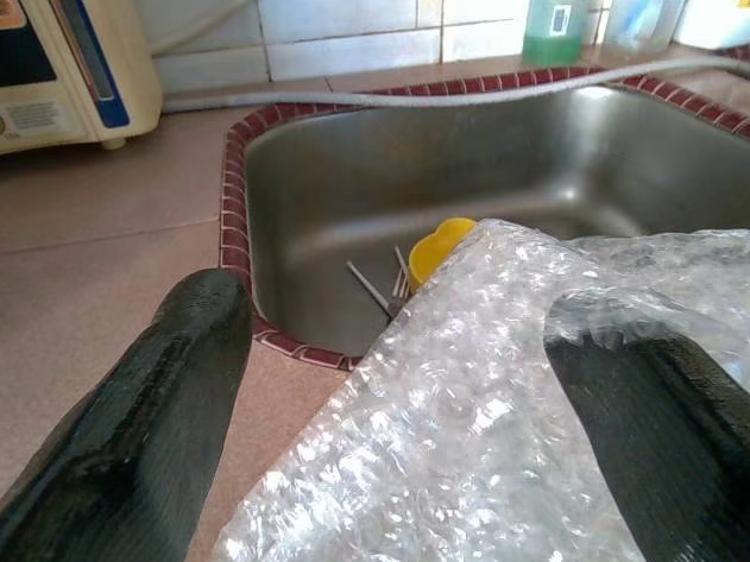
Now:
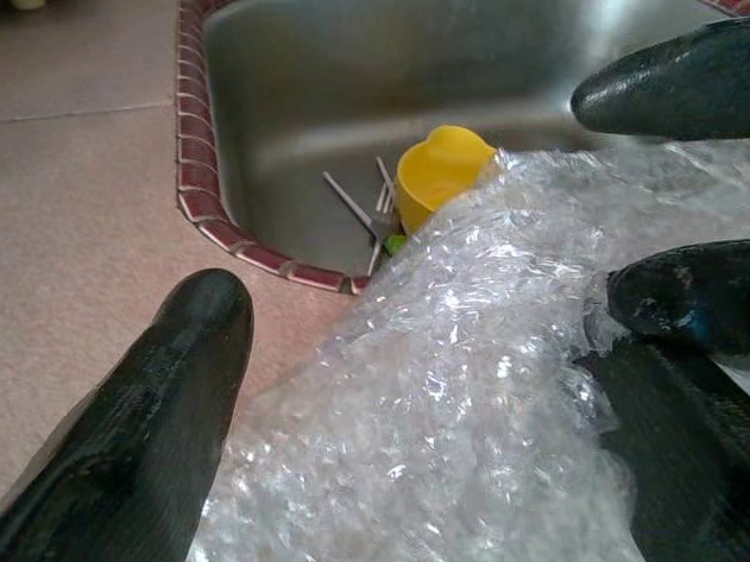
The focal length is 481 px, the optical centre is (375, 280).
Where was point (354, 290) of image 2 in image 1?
[350, 367]
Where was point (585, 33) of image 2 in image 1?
[576, 132]
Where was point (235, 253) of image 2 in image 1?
[260, 339]
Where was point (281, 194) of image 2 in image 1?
[309, 282]
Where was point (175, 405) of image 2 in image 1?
on the gripper
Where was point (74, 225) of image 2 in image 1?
[141, 319]
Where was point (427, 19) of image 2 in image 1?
[432, 131]
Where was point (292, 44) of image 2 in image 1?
[319, 158]
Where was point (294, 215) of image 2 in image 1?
[320, 301]
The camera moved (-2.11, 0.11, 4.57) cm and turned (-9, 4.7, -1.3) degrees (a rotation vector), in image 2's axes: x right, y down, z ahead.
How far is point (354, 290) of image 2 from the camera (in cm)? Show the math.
In image 1: (350, 367)
Lens distortion: small
Corrected for the turn = (350, 367) rotated by (9, -4.7, 1.3) degrees = (310, 290)
Disparity in x = 310 - 354 = -44 px
Pixels from centre = 310 - 375 = -65 px
Depth = (focal length * move right - pixels from centre * move ahead) / disparity = (481 * (-2.11) - (-65) * 4.57) / (-44) = (-1014.91 - (-297.05)) / (-44) = -717.86 / (-44) = 16.3 cm
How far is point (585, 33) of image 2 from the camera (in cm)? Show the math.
In image 1: (576, 132)
Lens distortion: small
Corrected for the turn = (576, 132) rotated by (9, -4.7, 1.3) degrees = (546, 55)
Disparity in x = 546 - 585 = -39 px
Pixels from centre = 546 - 375 = 171 px
Depth = (focal length * move right - pixels from centre * move ahead) / disparity = (481 * (-2.11) - 171 * 4.57) / (-39) = (-1014.91 - 781.47) / (-39) = -1796.38 / (-39) = 46.1 cm
